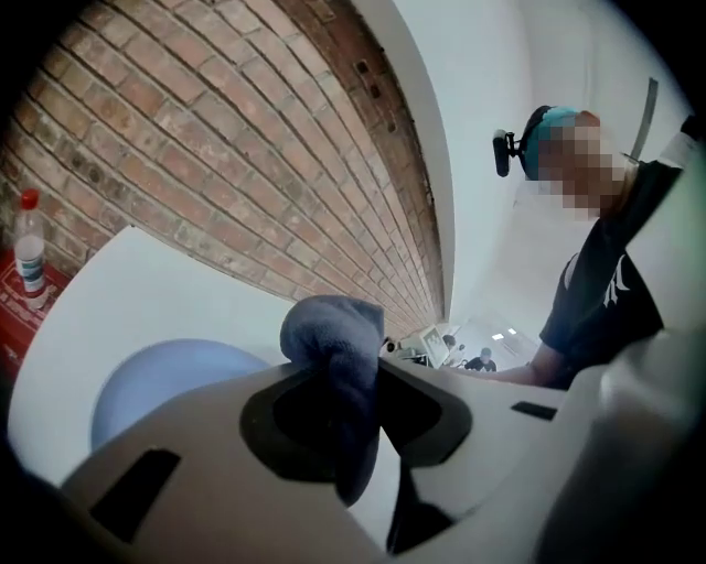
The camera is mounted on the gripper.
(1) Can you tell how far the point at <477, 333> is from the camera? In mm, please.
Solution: Roughly 3331 millimetres
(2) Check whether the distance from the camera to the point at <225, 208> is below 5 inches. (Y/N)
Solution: N
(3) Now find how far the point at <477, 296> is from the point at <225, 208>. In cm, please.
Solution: Roughly 371.8 centimetres
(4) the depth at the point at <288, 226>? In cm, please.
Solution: Roughly 40.6 centimetres
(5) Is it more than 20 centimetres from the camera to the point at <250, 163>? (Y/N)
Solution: Y
